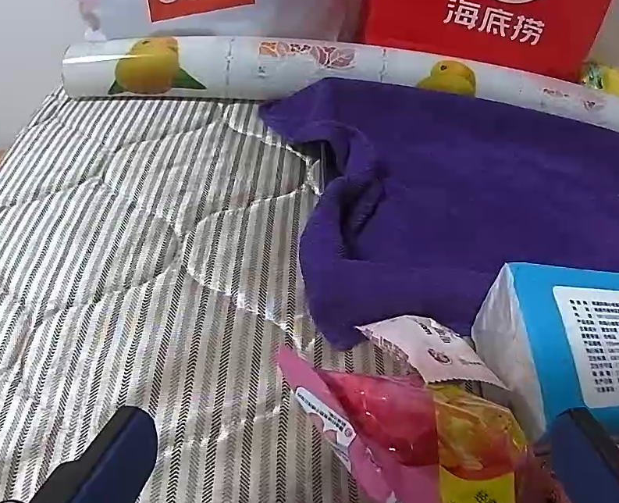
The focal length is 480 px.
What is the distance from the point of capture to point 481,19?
0.39 m

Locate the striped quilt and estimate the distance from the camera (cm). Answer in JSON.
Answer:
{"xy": [90, 264], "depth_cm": 26.8}

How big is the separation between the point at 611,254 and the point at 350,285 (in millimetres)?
227

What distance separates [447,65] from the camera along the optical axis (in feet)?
1.22

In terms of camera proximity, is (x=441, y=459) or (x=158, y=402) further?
(x=158, y=402)

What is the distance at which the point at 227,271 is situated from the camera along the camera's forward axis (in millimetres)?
275

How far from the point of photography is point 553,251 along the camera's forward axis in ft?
1.02

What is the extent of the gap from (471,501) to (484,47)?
40.6 centimetres

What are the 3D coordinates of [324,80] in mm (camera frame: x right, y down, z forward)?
(10, -135, 362)

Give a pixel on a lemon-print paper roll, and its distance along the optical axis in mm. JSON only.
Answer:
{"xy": [284, 61], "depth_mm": 363}

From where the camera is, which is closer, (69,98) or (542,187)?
(542,187)

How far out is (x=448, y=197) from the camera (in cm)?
33.3

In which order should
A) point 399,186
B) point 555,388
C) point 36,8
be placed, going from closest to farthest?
1. point 555,388
2. point 399,186
3. point 36,8

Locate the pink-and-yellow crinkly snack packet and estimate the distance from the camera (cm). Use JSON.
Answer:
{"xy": [441, 458], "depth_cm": 14.6}

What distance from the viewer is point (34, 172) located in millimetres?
319

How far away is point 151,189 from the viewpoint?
31.7 centimetres

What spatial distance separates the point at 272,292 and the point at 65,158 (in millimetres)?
204

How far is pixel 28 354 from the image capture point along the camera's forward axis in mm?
222

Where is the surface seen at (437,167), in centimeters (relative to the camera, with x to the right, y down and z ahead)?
(9.8, -6.5, 35.6)

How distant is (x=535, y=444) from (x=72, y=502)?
17.3 centimetres
